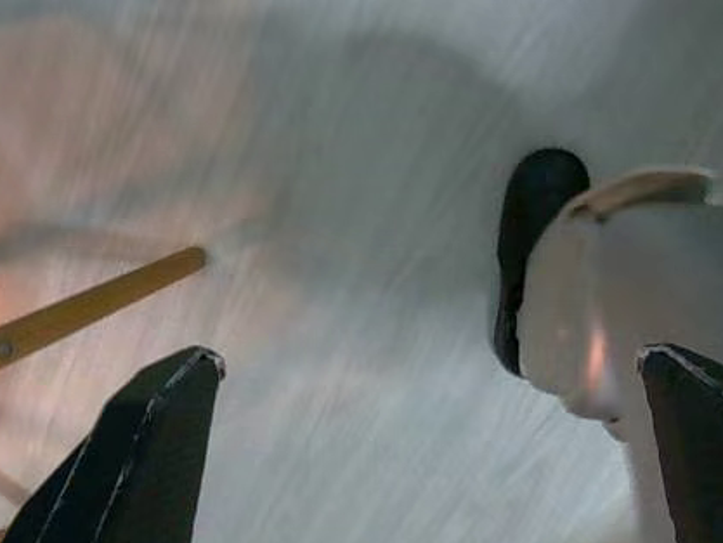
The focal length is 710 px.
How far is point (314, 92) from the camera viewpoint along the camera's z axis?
604 mm

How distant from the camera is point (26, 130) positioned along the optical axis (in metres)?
0.645

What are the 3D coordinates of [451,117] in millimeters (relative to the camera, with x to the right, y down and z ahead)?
(76, -129, 595)

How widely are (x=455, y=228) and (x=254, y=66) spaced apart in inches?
8.61

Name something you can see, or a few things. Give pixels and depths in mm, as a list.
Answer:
- floor (257, 235): 641 mm

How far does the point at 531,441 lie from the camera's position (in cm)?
66.3

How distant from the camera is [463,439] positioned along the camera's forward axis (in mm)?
670

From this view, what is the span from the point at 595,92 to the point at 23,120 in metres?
0.498

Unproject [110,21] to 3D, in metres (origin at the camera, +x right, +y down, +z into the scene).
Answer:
(-0.212, -0.210, 0.609)

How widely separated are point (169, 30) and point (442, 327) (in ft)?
1.138

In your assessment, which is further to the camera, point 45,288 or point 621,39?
point 45,288

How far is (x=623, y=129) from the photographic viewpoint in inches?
23.08

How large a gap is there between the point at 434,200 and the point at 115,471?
0.551 m

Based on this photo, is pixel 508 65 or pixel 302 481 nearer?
pixel 508 65

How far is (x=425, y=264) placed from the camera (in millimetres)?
628

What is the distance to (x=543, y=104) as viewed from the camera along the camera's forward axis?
58.6cm

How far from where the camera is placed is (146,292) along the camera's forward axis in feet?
1.891
